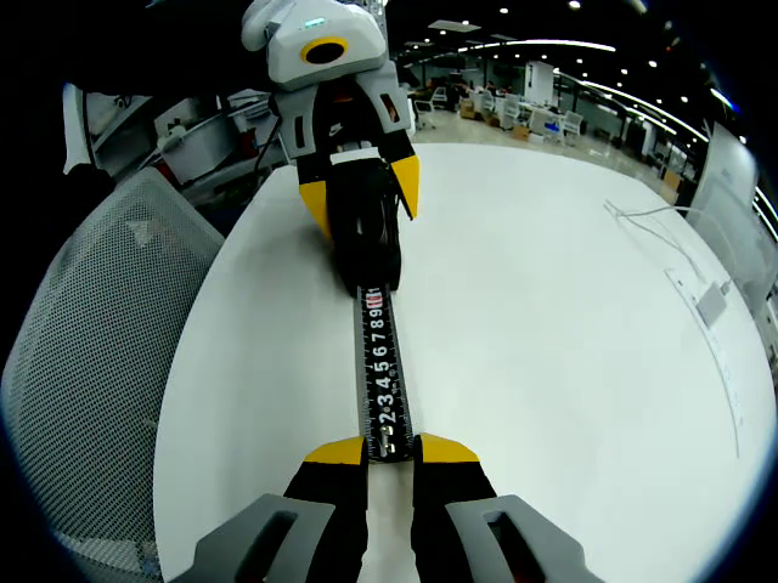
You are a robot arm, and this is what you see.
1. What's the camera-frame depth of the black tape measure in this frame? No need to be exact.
Depth: 11 centimeters.
